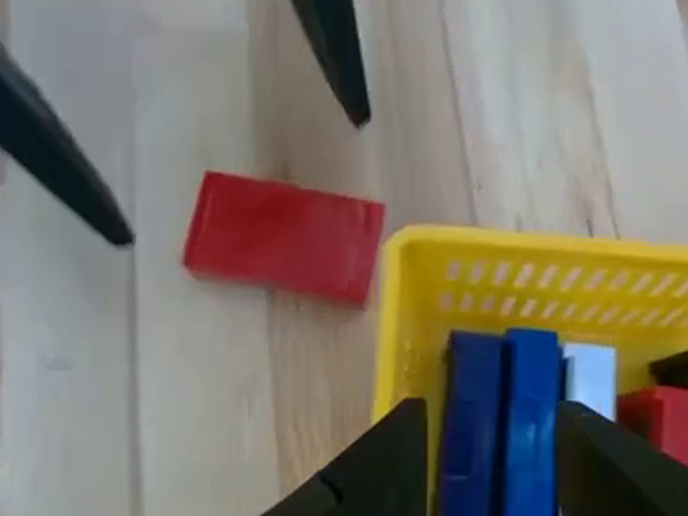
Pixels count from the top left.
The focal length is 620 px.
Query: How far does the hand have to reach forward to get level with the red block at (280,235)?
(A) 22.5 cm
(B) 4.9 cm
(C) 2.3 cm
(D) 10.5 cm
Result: D
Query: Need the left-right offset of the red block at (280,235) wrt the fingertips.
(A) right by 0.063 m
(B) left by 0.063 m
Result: B
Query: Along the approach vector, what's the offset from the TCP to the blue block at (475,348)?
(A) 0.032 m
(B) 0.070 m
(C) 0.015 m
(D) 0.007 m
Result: B
